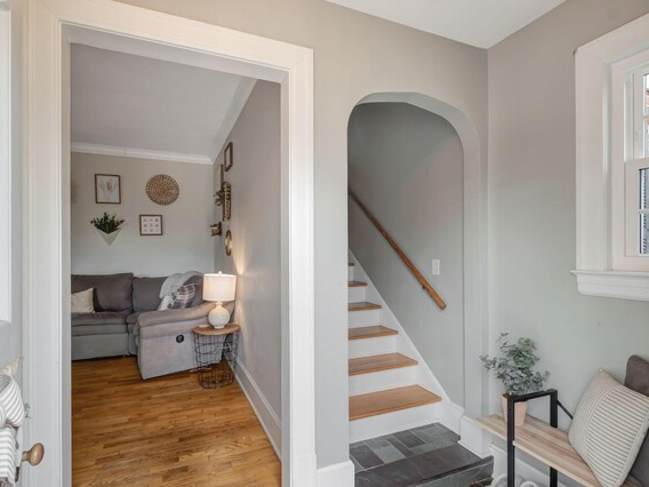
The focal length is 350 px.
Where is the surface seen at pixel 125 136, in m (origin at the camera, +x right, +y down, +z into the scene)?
(-2.50, -1.34, 4.34)

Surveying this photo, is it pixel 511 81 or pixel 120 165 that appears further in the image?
pixel 120 165

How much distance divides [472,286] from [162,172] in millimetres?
4535

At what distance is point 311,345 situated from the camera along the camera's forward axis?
5.69 feet

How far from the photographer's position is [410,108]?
286cm

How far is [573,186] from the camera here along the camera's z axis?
1785mm

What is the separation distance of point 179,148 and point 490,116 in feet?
13.3

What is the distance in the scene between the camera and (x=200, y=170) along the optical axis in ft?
17.3

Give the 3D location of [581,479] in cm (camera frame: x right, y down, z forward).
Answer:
(99, 91, 139)

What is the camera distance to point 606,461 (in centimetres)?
137

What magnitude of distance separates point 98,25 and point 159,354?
2.95 metres

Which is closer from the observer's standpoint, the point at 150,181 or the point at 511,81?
the point at 511,81

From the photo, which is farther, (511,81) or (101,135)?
(101,135)

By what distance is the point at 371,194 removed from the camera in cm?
345

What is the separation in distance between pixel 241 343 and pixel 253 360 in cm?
53

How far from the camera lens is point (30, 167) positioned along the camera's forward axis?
1.26 metres

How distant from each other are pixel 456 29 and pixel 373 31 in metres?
0.50

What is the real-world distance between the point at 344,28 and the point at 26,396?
214cm

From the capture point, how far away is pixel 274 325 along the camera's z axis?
2.27 meters

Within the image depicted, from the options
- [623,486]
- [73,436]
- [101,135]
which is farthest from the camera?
[101,135]

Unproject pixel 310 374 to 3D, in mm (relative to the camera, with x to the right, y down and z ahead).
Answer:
(-73, 644, 1733)

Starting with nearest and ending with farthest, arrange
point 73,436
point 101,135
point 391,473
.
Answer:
point 391,473 < point 73,436 < point 101,135

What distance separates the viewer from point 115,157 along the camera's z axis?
4.83 metres
